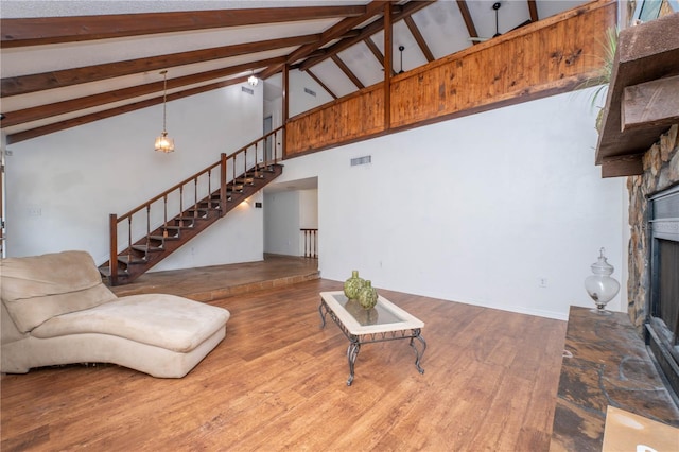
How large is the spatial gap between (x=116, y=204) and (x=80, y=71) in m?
2.99

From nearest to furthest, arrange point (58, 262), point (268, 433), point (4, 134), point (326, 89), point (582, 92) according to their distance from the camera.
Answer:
point (268, 433)
point (58, 262)
point (582, 92)
point (4, 134)
point (326, 89)

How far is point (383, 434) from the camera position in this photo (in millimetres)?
1627

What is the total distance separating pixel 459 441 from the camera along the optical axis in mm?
1575

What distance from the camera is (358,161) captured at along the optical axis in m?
5.45

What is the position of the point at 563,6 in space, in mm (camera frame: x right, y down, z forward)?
(3819, -3729, 4863)

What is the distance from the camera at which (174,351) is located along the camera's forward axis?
2184 millimetres

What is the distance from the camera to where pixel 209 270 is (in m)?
6.00

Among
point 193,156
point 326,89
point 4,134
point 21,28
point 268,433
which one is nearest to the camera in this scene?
point 268,433

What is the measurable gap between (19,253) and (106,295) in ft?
11.2

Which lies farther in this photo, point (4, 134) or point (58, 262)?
point (4, 134)

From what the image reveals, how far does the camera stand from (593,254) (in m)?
3.25

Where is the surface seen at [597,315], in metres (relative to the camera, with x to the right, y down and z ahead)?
(2.05, 0.71, 2.27)

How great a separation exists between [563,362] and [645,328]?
0.65 meters

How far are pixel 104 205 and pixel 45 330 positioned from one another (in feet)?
12.9

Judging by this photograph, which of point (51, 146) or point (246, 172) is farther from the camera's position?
point (246, 172)

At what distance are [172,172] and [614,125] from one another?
22.5 feet

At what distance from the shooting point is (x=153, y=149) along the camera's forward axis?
229 inches

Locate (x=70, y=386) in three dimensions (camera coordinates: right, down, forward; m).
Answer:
(-1.99, 1.19, 2.11)

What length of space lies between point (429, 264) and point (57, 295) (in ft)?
14.3

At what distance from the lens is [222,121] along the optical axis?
684 centimetres

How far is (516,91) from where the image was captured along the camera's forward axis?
3.73 m

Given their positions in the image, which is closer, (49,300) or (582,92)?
(49,300)
